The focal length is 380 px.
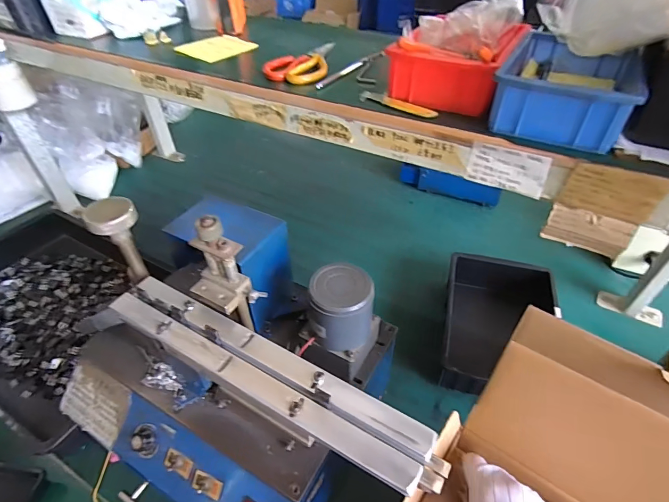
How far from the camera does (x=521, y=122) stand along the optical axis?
1.343 ft

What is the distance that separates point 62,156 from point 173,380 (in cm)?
98.0

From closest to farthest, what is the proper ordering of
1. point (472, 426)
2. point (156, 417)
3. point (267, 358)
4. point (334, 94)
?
point (267, 358), point (472, 426), point (156, 417), point (334, 94)

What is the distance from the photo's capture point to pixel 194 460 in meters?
0.443

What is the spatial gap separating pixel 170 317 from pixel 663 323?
0.909m

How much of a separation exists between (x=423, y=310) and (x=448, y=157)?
433mm

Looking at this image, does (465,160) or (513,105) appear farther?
(465,160)

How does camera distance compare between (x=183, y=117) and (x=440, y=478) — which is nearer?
(x=440, y=478)

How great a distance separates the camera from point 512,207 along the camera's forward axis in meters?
1.031

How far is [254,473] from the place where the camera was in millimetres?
420

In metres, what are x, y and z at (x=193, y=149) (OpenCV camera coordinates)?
(-0.501, -0.357, 1.379)

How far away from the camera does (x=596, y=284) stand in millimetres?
862

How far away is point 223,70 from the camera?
0.757 meters

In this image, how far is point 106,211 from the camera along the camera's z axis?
0.394m

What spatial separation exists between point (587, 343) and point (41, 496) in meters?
1.558

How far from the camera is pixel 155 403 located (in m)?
0.468

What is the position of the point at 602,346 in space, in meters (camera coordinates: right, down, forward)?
(0.260, 0.094, 0.371)

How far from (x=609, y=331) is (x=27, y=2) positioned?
132.3 cm

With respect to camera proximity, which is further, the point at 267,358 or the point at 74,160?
the point at 74,160

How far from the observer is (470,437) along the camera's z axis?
42.3 cm

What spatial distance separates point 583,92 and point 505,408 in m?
0.315

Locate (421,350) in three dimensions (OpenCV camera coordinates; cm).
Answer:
(17.2, 19.8, 75.0)

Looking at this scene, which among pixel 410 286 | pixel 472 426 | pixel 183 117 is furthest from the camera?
pixel 183 117
